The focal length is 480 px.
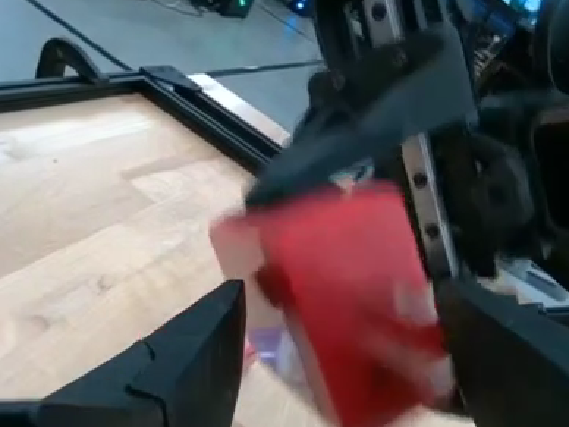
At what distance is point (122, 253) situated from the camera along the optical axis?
361mm

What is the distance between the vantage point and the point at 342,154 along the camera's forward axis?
0.420ft

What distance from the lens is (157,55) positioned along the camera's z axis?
3.086 m

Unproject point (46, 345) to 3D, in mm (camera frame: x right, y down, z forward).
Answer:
(-137, 76, 275)

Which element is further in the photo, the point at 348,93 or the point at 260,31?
the point at 260,31

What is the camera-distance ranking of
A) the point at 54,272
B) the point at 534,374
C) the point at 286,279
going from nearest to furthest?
the point at 534,374, the point at 286,279, the point at 54,272

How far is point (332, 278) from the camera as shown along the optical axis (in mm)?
92

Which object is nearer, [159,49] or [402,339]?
[402,339]

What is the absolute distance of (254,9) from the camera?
5.405 meters

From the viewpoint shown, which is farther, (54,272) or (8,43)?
(8,43)

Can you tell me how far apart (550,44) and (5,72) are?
237.4cm

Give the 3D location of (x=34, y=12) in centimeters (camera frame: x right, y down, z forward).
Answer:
(-142.8, -114.8, 272.2)

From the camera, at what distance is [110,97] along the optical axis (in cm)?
54.1

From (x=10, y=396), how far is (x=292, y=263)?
0.744ft

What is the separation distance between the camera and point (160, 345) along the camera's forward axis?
73 mm

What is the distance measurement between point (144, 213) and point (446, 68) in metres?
0.321

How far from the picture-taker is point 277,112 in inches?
129.18

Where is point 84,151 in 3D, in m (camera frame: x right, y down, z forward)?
(-0.183, -0.056, 0.438)

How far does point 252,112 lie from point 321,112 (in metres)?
0.546

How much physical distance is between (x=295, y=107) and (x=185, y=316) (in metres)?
3.494

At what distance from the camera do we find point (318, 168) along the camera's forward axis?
0.124 m

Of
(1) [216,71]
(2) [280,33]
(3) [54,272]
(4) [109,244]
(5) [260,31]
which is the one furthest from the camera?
(2) [280,33]
